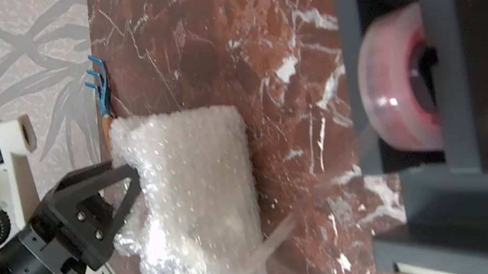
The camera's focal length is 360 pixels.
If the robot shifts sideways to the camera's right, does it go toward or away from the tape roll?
toward
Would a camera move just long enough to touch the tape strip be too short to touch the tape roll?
no
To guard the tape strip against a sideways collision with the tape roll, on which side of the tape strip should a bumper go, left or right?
right
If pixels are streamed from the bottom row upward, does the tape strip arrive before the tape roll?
yes
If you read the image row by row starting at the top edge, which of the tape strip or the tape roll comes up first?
the tape roll
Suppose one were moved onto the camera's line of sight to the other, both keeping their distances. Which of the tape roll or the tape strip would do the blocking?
the tape roll
